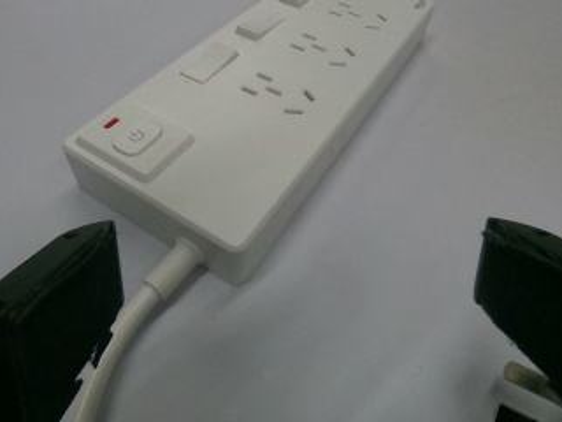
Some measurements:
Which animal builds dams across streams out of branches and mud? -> Beavers build dams from branches and mud.
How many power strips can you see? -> There is one power strip in view.
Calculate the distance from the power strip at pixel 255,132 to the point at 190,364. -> 9.1 cm.
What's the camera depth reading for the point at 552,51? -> 26.3 cm.
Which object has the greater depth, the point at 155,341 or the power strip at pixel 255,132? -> The power strip at pixel 255,132.
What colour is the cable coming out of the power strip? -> White or off-white
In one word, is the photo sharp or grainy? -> Grainy
